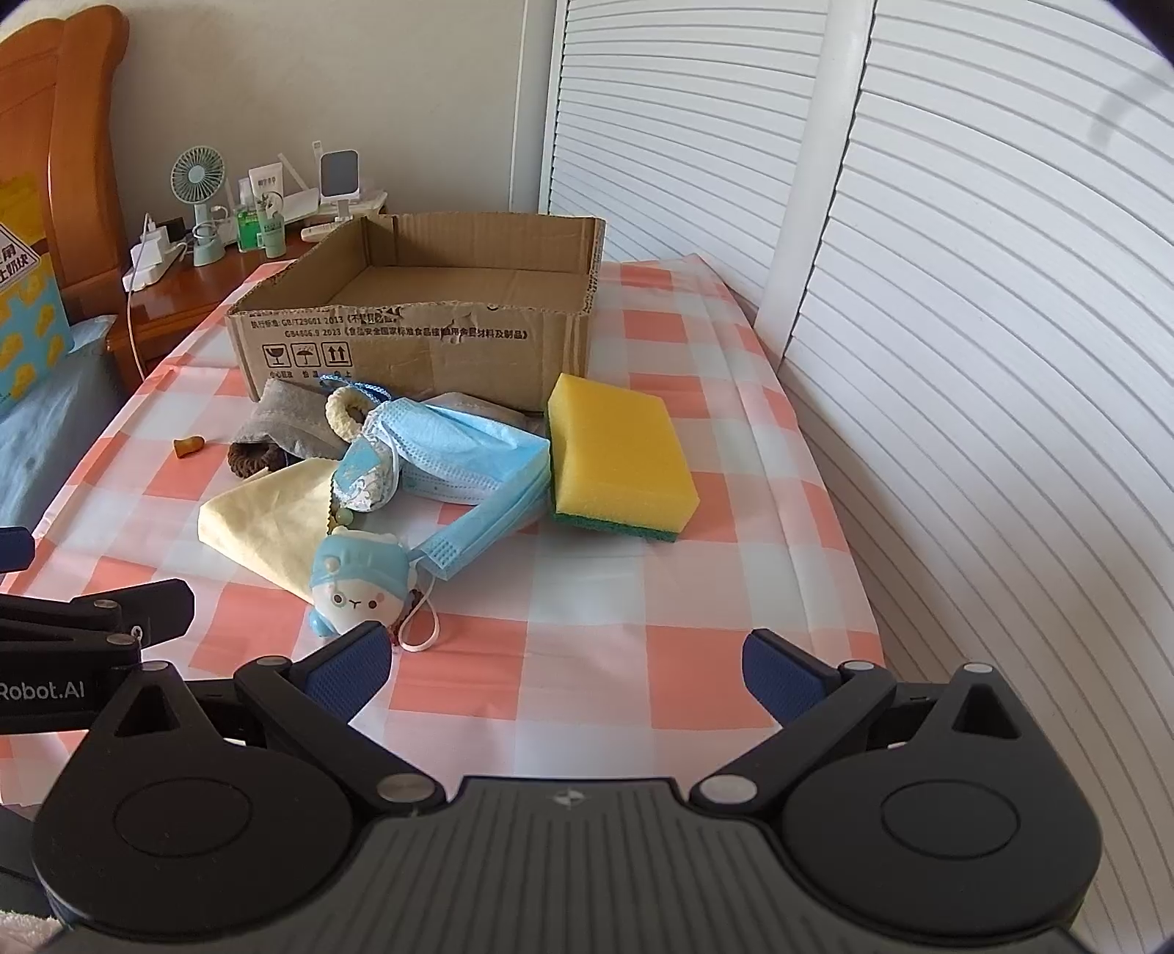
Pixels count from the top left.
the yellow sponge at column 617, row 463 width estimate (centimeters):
7.4
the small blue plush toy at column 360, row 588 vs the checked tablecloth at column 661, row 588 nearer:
small blue plush toy
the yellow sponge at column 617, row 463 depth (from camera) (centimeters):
26.9
